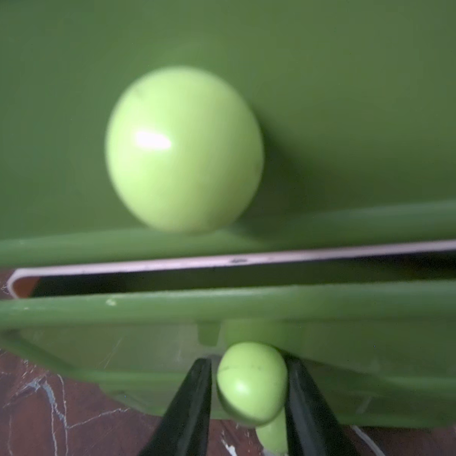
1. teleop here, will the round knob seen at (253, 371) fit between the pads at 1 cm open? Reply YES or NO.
NO
